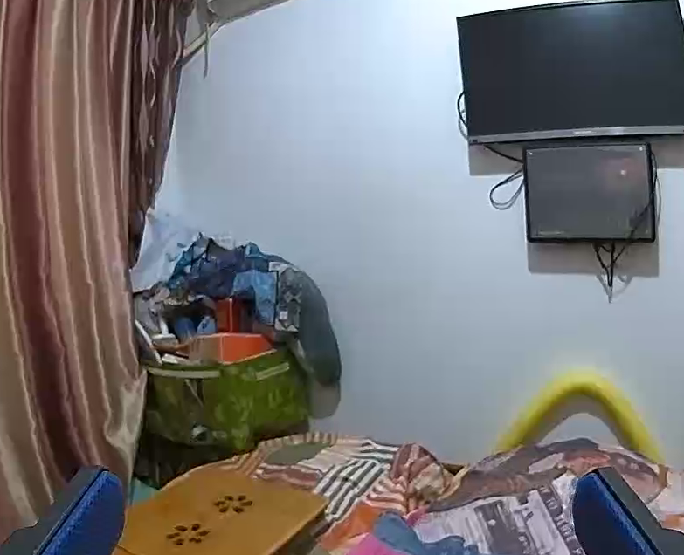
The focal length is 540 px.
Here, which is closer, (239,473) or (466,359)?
(239,473)

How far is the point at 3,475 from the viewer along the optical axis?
1.364 meters

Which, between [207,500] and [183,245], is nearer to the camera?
[207,500]

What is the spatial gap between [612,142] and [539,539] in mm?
1158

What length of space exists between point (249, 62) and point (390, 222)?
947 millimetres

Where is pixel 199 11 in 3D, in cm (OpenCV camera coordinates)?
(-65.6, -124.8, 224.0)

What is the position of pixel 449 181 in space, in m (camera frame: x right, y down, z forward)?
(0.351, -0.317, 1.737)

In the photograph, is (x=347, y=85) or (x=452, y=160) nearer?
(x=452, y=160)

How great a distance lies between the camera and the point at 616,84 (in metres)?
1.364

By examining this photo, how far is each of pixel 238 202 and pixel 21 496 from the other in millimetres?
1410

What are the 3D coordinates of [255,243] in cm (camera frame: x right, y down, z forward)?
(-34.7, -13.7, 215.9)

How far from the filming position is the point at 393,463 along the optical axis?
1.203 m

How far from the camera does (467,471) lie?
1.011m

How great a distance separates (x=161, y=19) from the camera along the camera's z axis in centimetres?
212.2

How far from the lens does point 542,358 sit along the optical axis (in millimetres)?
1621

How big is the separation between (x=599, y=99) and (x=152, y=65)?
1764 mm

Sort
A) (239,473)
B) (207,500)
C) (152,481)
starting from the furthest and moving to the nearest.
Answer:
(152,481)
(239,473)
(207,500)

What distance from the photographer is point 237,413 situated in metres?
1.695

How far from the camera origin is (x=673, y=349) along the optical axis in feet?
4.584

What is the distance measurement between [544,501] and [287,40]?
6.209 feet

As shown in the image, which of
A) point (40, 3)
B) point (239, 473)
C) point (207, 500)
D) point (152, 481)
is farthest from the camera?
point (152, 481)

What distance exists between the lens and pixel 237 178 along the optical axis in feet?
7.199

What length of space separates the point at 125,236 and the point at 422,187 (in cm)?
114.2
